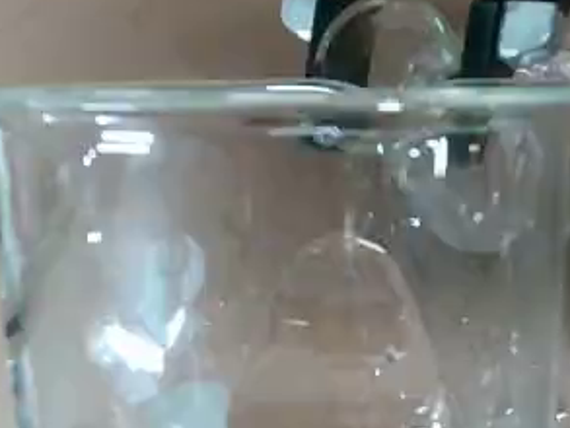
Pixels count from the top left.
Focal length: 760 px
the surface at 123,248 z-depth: 18.5 cm
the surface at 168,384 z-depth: 18.7 cm
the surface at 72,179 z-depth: 17.5 cm
